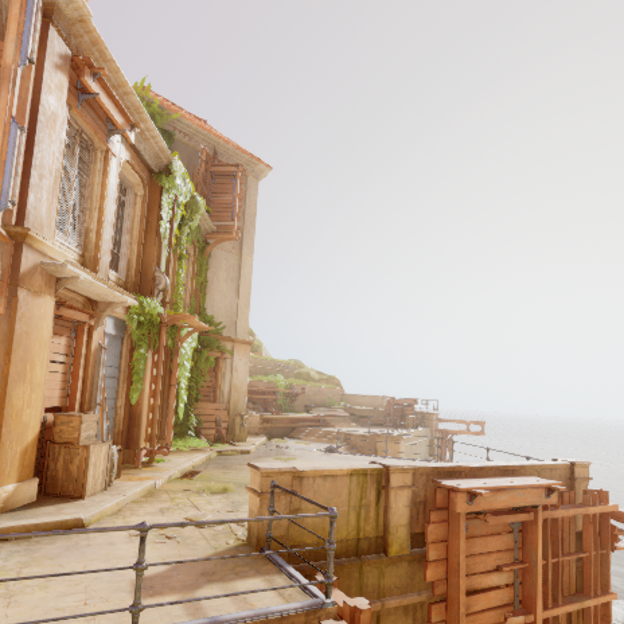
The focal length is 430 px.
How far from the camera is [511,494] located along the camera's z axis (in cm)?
775

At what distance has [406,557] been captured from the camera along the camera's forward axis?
7.11m

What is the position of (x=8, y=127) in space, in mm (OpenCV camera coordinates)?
(-4641, -2779, 6605)

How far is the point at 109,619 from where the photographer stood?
12.5 feet

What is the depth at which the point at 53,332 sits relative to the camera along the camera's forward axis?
843 centimetres

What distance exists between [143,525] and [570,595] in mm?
9602

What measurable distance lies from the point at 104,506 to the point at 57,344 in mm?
3533

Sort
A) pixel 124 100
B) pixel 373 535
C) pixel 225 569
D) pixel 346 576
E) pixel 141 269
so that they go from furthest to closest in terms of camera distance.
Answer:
pixel 141 269 > pixel 124 100 > pixel 373 535 > pixel 346 576 > pixel 225 569

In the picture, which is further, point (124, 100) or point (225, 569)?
point (124, 100)

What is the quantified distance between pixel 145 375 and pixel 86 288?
413cm

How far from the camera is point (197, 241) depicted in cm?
1730

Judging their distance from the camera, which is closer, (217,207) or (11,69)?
(11,69)

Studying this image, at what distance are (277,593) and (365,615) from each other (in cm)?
100

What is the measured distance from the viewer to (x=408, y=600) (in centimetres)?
689

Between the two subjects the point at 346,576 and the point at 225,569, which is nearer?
the point at 225,569

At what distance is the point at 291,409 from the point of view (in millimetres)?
28012

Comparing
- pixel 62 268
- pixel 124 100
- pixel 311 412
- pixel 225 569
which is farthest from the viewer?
pixel 311 412

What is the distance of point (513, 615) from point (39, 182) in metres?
11.7

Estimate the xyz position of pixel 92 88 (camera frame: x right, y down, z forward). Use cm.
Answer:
(-448, -446, 893)

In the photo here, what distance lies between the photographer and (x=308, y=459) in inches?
613

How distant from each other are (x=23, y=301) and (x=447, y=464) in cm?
800

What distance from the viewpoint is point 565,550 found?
9.00m

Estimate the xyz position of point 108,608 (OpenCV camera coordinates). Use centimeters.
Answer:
(-208, 303, 400)
